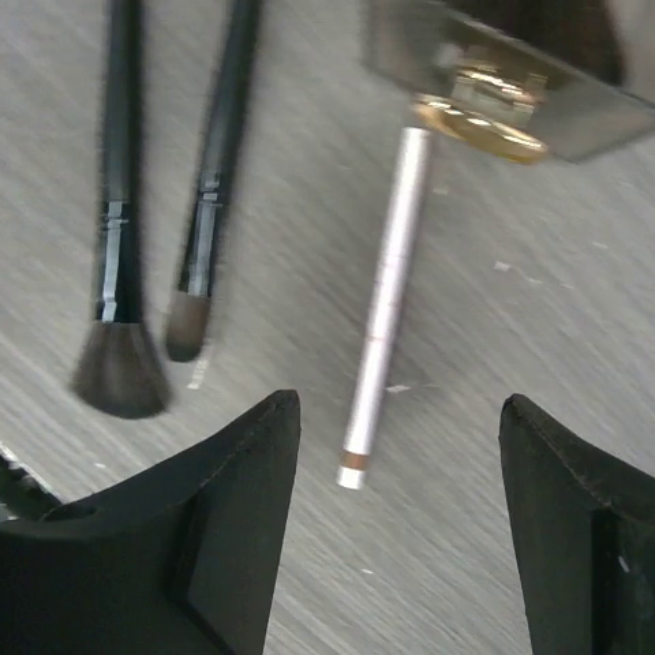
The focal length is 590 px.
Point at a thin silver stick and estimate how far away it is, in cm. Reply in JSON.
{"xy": [412, 167], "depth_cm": 19.9}
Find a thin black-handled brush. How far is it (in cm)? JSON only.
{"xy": [119, 378], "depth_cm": 19.9}
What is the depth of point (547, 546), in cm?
9.8
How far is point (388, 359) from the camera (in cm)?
21.2
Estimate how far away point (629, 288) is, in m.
0.217
